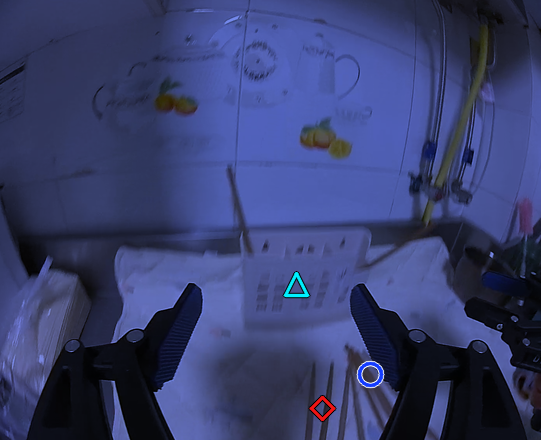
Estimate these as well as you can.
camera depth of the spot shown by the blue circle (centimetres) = 26
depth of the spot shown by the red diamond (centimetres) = 22
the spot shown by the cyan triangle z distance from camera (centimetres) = 30
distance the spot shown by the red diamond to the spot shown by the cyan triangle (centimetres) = 17
